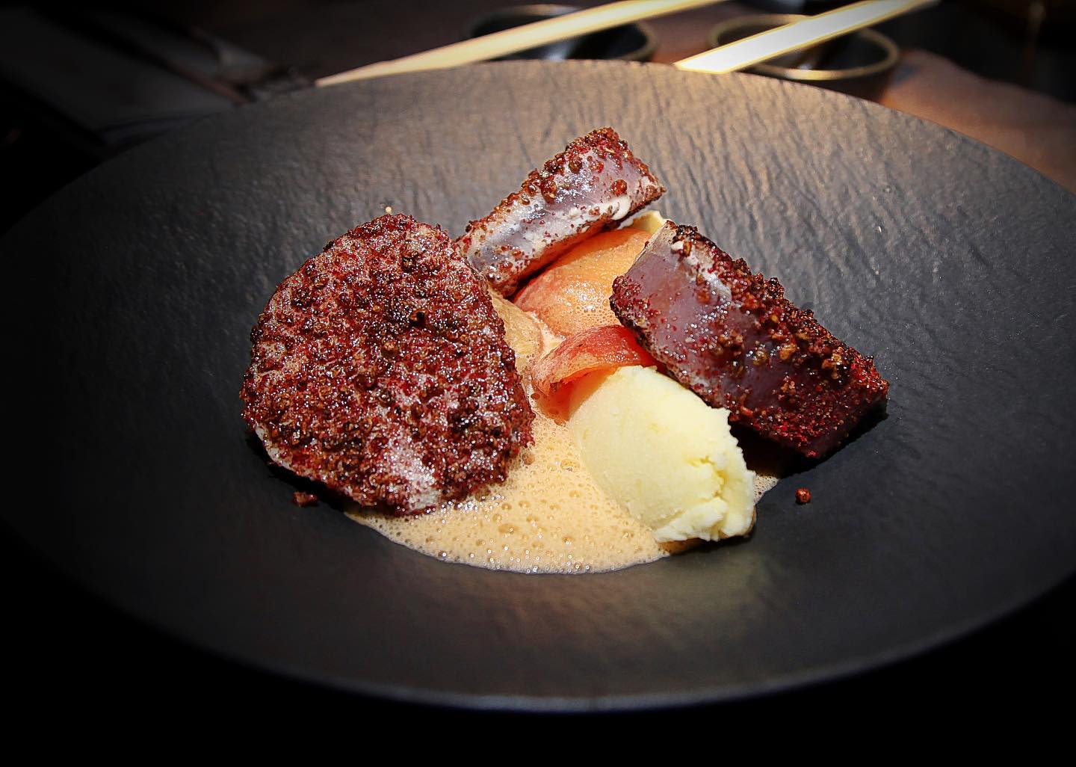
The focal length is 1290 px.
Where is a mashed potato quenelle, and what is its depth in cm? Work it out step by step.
Location: (663, 454)
Opposite edges: (579, 383), (749, 530)
Apparent size = sqrt((749 - 579)^2 + (530 - 383)^2) = 225 px
True size: about 5.1 cm
Distance from the camera = focal length * true size / apparent size = 1290 * 5.1 / 225 = 29.2 cm
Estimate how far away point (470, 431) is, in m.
0.300
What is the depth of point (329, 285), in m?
0.319
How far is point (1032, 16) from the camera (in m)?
0.616
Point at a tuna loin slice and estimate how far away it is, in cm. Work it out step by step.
Location: (745, 342)
Opposite edges: (635, 263), (855, 422)
Apparent size = sqrt((855 - 635)^2 + (422 - 263)^2) = 271 px
True size: about 6.3 cm
Distance from the camera = focal length * true size / apparent size = 1290 * 6.3 / 271 = 30.0 cm
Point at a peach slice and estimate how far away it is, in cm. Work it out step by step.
Location: (582, 282)
Opposite edges: (540, 318), (645, 232)
Apparent size = sqrt((645 - 540)^2 + (318 - 232)^2) = 136 px
True size: about 3.7 cm
Distance from the camera = focal length * true size / apparent size = 1290 * 3.7 / 136 = 35.1 cm
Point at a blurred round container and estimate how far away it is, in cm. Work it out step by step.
Location: (823, 59)
Opposite edges: (711, 31), (892, 72)
Apparent size = sqrt((892 - 711)^2 + (72 - 31)^2) = 186 px
True size: about 6.7 cm
Distance from the camera = focal length * true size / apparent size = 1290 * 6.7 / 186 = 46.5 cm
